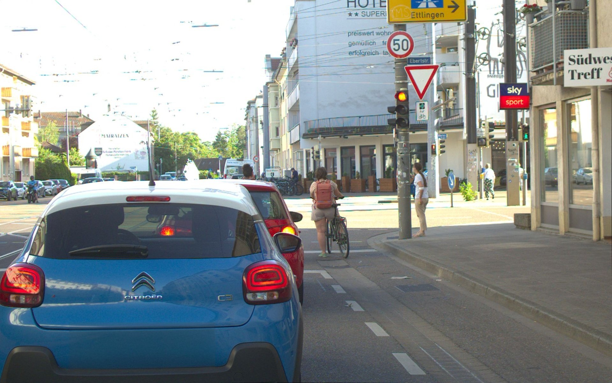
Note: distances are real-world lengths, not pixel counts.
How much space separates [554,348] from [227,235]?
4608 mm

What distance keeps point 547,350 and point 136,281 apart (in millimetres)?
4871

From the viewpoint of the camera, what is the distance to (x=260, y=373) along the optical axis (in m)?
5.57

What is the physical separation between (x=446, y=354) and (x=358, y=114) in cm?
6500

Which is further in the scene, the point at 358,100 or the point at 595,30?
the point at 358,100

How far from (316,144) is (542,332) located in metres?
63.9

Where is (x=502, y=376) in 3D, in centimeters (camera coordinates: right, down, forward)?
(154, 144, 842)

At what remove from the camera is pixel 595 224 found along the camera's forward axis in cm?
1997

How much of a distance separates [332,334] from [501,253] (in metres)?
7.64

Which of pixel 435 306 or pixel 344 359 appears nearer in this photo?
pixel 344 359

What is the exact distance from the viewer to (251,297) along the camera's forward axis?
568 centimetres

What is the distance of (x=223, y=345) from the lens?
220 inches

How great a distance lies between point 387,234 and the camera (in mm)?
26344

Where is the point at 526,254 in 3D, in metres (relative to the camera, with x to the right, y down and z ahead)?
(3.51, 1.05, 17.26)

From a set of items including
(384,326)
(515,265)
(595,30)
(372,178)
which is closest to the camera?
(384,326)

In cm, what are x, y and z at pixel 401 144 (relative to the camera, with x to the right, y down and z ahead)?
(626, -278, 7003)

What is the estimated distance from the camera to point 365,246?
22858 millimetres

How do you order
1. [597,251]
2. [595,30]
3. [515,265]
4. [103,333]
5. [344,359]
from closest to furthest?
[103,333] < [344,359] < [515,265] < [597,251] < [595,30]

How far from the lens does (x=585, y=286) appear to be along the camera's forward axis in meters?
12.9

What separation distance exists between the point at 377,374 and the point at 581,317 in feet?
9.25

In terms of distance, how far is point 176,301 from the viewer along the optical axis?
557cm

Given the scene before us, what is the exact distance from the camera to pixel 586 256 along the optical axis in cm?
1675

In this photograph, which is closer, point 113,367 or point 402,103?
point 113,367
